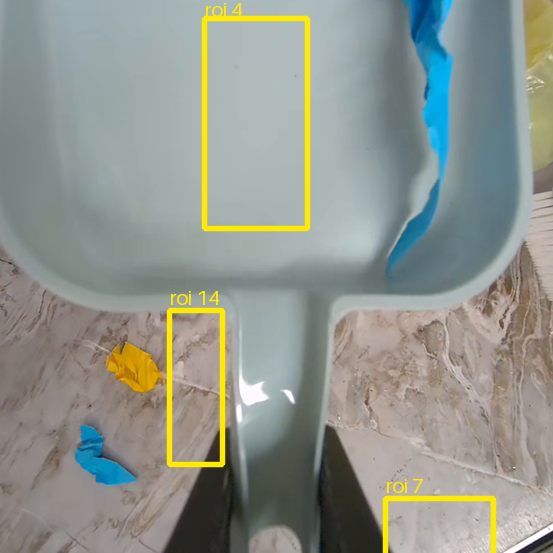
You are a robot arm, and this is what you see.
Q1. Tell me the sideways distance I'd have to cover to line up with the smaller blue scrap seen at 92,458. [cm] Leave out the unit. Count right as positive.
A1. -19.3

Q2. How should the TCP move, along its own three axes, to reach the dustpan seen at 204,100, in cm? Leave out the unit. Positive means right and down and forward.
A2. [-1.6, -7.2, +4.7]

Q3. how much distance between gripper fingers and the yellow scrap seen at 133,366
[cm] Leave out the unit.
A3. 41.1

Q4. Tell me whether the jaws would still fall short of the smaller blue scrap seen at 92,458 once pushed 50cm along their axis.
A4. no

